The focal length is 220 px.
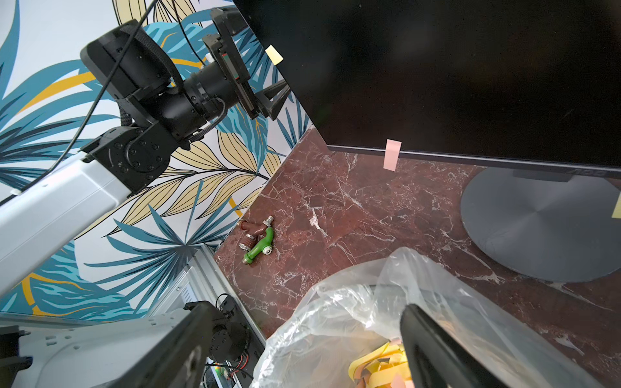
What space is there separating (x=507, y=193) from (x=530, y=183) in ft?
0.117

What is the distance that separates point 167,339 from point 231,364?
49.4 centimetres

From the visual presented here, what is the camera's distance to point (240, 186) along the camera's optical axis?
0.712 meters

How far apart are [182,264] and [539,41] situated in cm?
81.5

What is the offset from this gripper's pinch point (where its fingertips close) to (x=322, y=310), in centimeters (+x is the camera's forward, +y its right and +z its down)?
(8.5, 1.4, 4.2)

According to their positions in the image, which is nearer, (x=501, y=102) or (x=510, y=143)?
(x=501, y=102)

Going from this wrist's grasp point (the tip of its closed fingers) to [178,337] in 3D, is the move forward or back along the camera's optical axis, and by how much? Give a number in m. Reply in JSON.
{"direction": "back", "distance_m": 0.022}

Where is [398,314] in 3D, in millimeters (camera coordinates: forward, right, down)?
(156, 67, 82)

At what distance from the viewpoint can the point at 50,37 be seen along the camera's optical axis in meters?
0.359

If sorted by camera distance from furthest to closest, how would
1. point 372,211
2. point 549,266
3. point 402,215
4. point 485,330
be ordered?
point 372,211 → point 402,215 → point 549,266 → point 485,330

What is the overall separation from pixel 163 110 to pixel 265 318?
0.428m

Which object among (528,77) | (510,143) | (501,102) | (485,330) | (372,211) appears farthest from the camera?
(372,211)

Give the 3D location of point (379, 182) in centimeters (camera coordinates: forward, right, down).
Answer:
(51.9, 17.7, -1.9)

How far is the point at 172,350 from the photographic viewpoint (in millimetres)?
69

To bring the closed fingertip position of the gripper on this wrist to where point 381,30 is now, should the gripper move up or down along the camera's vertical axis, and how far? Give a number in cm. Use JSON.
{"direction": "up", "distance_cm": 17.8}

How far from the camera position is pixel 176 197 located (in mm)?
590

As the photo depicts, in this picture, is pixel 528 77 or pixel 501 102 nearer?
pixel 528 77

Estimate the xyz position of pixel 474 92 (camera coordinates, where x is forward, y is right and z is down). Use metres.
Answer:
(0.198, 0.154, -0.084)

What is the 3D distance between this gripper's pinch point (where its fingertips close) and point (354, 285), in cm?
9.0

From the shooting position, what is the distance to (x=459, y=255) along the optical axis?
38.0cm

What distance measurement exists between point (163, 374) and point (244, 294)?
52.6 cm

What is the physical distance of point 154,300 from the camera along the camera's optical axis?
0.659 m

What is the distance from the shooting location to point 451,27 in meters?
0.163

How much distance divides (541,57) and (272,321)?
53.6cm

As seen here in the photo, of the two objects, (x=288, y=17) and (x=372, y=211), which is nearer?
(x=288, y=17)

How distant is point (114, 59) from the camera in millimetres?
235

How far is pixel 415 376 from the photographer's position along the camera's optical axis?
84mm
